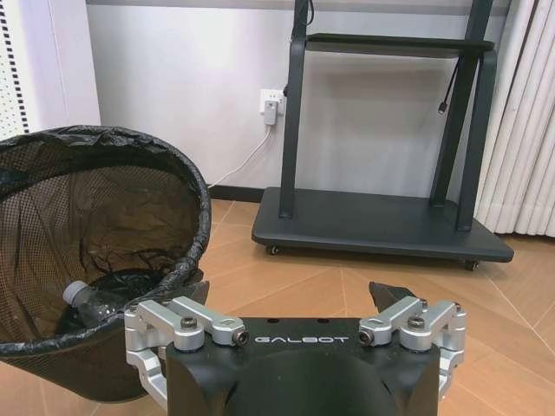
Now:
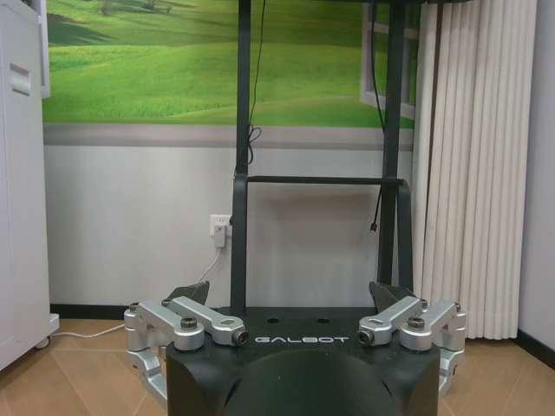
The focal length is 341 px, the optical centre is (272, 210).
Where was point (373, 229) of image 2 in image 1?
[442, 109]
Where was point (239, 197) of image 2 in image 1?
[296, 60]
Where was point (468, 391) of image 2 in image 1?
[522, 278]
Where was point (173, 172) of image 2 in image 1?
[223, 38]
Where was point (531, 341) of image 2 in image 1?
out of view
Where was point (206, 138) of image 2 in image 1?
out of view
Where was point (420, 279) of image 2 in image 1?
[486, 168]
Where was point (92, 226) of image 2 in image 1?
[141, 98]
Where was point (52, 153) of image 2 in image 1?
[96, 14]
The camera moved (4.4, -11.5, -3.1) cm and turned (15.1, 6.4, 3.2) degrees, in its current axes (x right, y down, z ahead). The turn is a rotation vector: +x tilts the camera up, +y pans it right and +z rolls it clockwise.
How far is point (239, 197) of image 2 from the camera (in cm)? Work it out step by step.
In image 1: (296, 60)
Lens distortion: small
Without the rotation = (296, 60) rotated by (-15.1, -6.4, -3.2) degrees = (252, 158)
Shift in y = 158 - 197 = -39 px
Pixels from centre = 158 - 210 = -52 px
Depth = (focal length × move down - pixels from centre × move ahead) / shift = (341 × (-11.5) - (-52) × (-3.1)) / (-39) = (-3921.5 - 161.2) / (-39) = -4082.7 / (-39) = 104.7 cm
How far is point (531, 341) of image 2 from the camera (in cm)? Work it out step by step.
In image 1: out of view, so can't triangulate
Depth ≈ 116.2 cm
